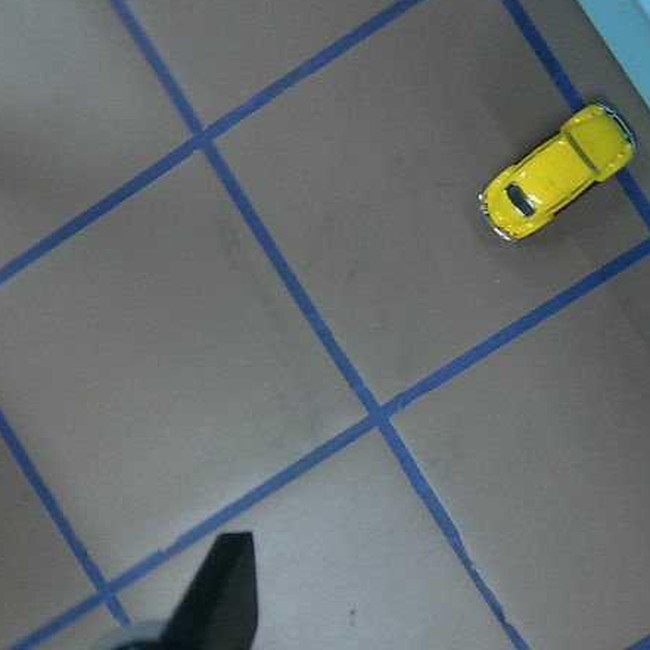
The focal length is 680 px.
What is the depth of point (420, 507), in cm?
49.7
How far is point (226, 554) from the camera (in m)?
0.13
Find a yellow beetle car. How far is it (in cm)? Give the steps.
Position in the image: (593, 145)
Endpoints: (490, 222), (624, 121)
Size in pixels = sqrt((624 - 490)^2 + (222 - 121)^2) = 168 px
True size ≈ 11.6 cm
Depth = focal length * true size / size in pixels = 680 * 11.6 / 168 = 47.0 cm
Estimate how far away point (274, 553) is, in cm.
50.4
